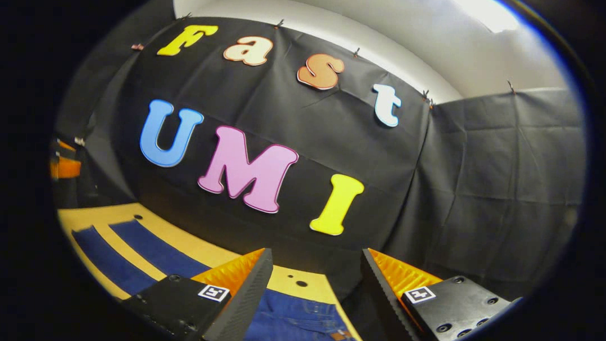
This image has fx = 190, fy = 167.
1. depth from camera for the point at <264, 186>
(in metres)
Roughly 0.655 m.
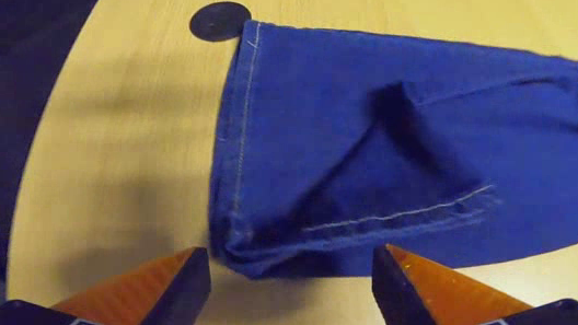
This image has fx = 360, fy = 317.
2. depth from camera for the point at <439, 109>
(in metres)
Roughly 0.244 m.
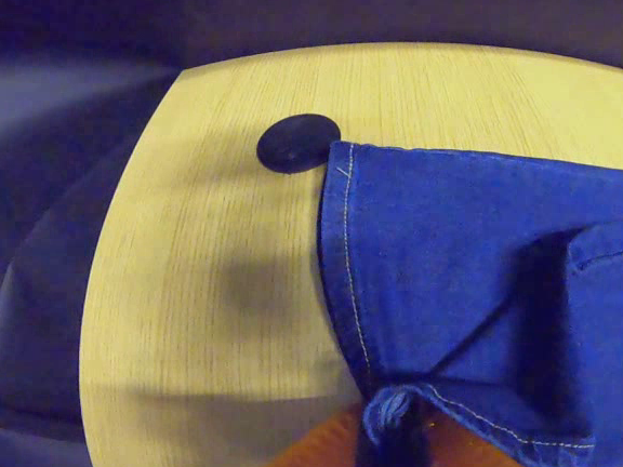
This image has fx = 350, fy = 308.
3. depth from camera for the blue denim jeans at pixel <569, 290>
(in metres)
Roughly 0.140 m.
